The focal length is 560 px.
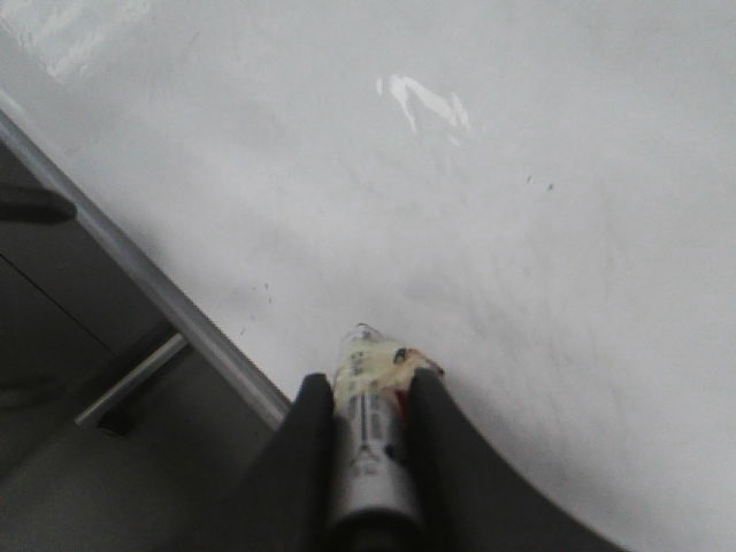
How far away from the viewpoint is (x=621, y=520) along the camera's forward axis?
0.189 meters

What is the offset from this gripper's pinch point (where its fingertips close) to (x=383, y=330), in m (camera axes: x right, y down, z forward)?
(0.004, -0.003, 0.121)

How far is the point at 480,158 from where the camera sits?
0.205 m

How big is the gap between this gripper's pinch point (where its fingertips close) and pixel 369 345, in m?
0.022

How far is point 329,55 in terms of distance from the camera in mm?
241

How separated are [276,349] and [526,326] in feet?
0.424

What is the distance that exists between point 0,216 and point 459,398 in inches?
6.59

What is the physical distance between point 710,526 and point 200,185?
264mm

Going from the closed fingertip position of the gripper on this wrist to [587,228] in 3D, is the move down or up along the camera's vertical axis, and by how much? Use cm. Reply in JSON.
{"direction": "up", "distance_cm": 4.4}

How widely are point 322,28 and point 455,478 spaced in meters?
0.213

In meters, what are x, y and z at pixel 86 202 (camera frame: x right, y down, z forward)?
(-0.189, -0.040, 0.375)

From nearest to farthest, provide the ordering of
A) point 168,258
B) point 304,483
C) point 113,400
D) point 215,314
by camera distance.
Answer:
point 304,483, point 215,314, point 168,258, point 113,400

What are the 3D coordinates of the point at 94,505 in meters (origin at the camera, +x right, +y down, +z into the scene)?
(-0.588, 0.511, 1.203)

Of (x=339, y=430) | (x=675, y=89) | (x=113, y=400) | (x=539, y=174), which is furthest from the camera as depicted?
(x=113, y=400)

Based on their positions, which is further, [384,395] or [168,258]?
[168,258]

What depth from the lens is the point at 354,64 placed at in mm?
234

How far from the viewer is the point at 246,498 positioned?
0.236 ft

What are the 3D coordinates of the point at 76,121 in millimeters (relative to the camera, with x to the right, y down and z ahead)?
(-195, -94, 374)

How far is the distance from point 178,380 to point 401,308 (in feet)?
3.990

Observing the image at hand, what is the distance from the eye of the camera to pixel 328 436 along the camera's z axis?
91mm

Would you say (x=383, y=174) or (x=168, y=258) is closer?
(x=383, y=174)

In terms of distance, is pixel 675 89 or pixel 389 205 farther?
pixel 389 205

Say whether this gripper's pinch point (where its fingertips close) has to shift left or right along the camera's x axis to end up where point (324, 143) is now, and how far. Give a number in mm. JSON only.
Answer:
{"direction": "left", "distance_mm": 22}

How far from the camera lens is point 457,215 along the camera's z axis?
213mm

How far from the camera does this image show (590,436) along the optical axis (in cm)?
19.2

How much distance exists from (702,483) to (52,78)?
1.413 ft

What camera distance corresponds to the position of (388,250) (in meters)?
0.233
